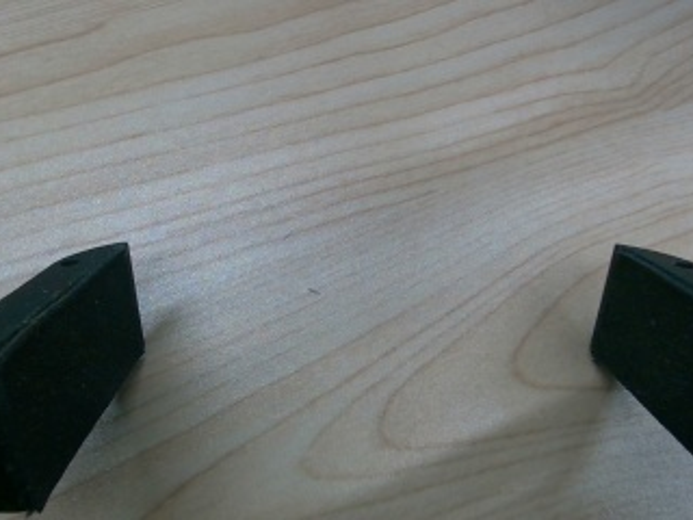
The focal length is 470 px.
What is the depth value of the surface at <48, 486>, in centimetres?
5.9
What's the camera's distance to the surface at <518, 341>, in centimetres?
9.8
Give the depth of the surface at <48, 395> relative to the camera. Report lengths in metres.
0.060
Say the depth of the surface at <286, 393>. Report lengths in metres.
0.092
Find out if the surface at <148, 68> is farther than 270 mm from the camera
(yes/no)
no
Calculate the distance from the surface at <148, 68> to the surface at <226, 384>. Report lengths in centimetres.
8.8
